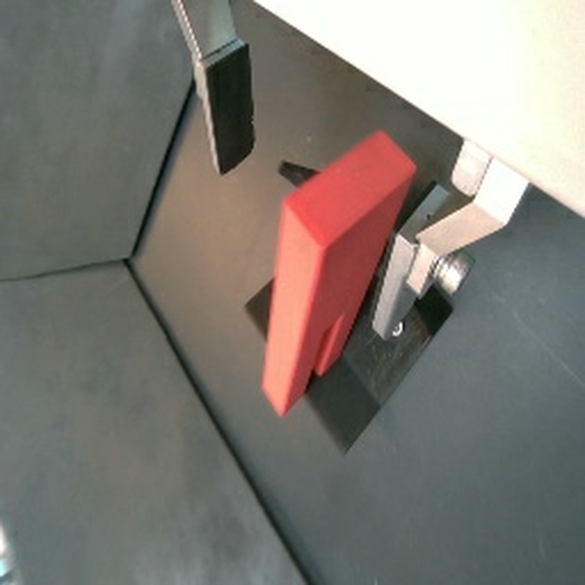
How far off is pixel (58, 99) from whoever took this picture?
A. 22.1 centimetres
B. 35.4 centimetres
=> B
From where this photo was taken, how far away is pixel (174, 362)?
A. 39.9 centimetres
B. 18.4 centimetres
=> A
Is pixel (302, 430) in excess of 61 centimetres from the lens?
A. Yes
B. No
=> B
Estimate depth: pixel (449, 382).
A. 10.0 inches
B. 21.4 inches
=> A
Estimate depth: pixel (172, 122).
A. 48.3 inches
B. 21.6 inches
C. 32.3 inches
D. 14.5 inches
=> D
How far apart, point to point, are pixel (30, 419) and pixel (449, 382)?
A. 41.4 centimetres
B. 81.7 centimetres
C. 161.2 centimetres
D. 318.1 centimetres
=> A
